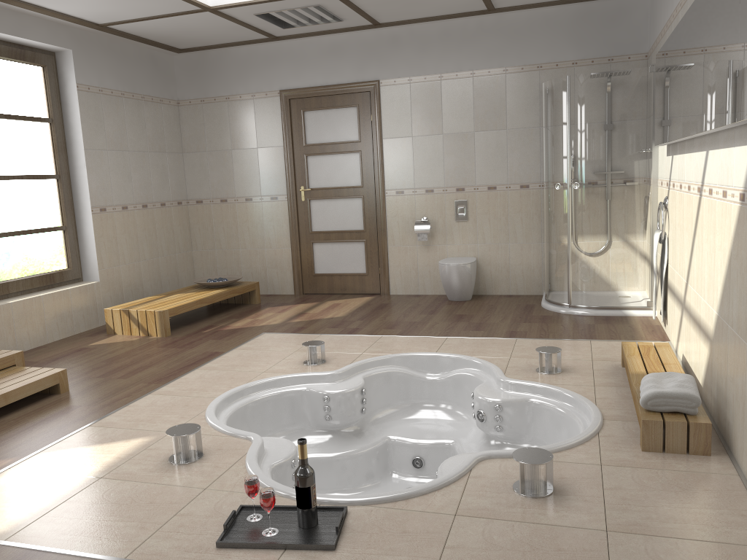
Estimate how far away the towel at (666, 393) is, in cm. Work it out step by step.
Opposite edges: (639, 389), (699, 395)
True size ≈ 26.6 cm
Size in the image = √((699 - 639)² + (395 - 389)²) = 60 px
Focal length ≈ 650 px
Distance from the camera = focal length × true size / size in the image = 650 × 26.6 / 60 = 288.2 cm
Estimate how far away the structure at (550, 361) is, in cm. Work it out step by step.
Opposite edges: (549, 346), (549, 374)
True size ≈ 16.6 cm
Size in the image = 374 - 346 = 28 px
Distance from the camera = focal length × true size / size in the image = 650 × 16.6 / 28 = 385.4 cm
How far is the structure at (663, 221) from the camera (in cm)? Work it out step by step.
Opposite edges: (663, 200), (662, 241)
True size ≈ 28.6 cm
Size in the image = √((663 - 662)² + (241 - 200)²) = 41 px
Distance from the camera = focal length × true size / size in the image = 650 × 28.6 / 41 = 453.4 cm
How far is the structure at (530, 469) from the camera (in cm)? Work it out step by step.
Opposite edges: (532, 446), (532, 497)
True size ≈ 19.0 cm
Size in the image = 497 - 446 = 51 px
Distance from the camera = focal length × true size / size in the image = 650 × 19.0 / 51 = 242.2 cm
